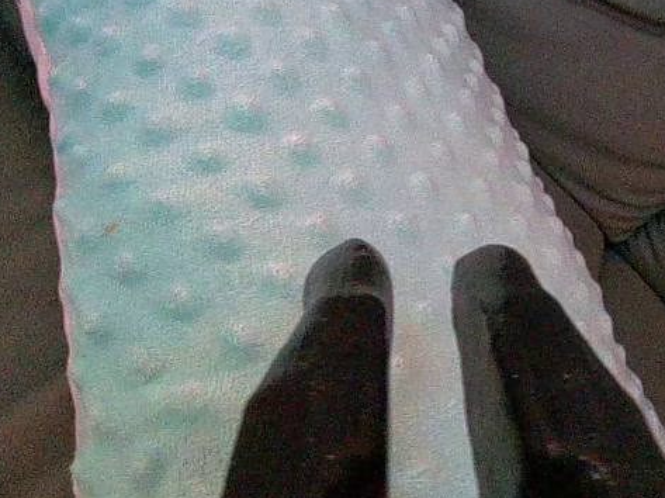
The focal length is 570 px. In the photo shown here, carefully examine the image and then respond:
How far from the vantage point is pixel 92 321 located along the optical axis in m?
0.158

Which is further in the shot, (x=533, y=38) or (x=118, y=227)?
(x=533, y=38)

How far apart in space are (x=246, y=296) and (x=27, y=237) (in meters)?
0.104

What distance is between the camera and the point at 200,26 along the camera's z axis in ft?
0.557

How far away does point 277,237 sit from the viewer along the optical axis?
0.155 m

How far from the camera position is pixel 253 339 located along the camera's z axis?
0.144 meters

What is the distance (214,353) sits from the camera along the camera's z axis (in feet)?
0.475

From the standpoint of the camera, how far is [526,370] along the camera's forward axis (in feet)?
0.213

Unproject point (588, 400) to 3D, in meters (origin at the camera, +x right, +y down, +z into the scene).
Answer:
(0.028, 0.017, 0.062)

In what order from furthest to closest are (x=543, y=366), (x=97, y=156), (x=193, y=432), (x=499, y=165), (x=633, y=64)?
(x=633, y=64)
(x=499, y=165)
(x=97, y=156)
(x=193, y=432)
(x=543, y=366)

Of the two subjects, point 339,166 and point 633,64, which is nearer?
point 339,166

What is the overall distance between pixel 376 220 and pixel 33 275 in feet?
0.398

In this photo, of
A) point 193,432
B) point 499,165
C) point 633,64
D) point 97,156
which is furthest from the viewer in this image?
point 633,64

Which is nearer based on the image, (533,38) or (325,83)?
(325,83)

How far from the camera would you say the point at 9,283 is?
19.7cm

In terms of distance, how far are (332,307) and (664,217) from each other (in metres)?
0.475

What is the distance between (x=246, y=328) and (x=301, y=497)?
91mm

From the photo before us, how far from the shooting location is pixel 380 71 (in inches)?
7.81

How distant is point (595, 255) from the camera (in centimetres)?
41.1

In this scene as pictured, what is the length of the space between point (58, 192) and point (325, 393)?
151 mm

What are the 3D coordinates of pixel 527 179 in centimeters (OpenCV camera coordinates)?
(8.7, -3.1, 24.7)

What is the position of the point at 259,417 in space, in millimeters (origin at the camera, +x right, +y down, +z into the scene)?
(-8, 19, 64)

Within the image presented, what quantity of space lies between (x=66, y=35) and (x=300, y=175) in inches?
3.96
